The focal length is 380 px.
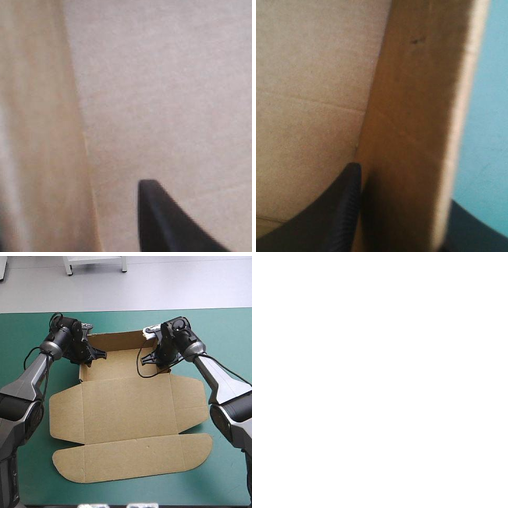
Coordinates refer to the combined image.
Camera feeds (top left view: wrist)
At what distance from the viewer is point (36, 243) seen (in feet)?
0.28

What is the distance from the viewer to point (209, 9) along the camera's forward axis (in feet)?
0.50

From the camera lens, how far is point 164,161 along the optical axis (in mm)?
165

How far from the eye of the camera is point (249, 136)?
0.17 metres

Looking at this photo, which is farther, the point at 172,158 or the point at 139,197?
the point at 172,158

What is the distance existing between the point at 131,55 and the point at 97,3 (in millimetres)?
25

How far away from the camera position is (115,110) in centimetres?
15.8

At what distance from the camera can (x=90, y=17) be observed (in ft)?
0.49

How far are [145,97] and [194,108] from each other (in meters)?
0.02

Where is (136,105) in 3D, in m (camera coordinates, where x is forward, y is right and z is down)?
(0.159, 0.004, -0.008)

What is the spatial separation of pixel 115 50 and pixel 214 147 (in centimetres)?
5.8

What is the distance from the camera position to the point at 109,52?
0.15 metres

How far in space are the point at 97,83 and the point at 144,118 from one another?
0.96 inches

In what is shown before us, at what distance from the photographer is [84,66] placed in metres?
0.15

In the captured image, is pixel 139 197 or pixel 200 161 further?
pixel 200 161

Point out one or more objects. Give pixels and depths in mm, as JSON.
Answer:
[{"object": "box floor", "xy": [200, 79], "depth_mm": 159}]

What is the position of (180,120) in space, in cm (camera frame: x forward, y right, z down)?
(16.2, 2.2, -0.2)
